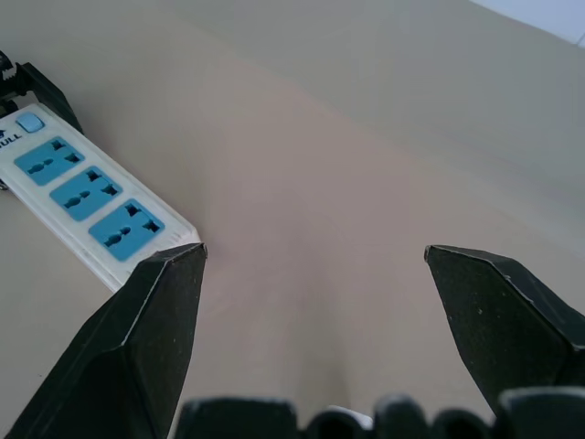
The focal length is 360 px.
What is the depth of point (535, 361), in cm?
6.3
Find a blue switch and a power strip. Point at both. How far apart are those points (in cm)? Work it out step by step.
Blue switch: at (27, 121), depth ≈ 27.2 cm
Power strip: at (101, 210), depth ≈ 23.4 cm
Gap across the image ≈ 10.3 cm
Depth gap = 27.2 − 23.4 = 3.8 cm
Distance = √(gap across the image² + depth gap²) = √(10.3² + 3.8²) = 11.0 cm
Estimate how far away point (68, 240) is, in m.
0.225
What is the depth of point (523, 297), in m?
0.066
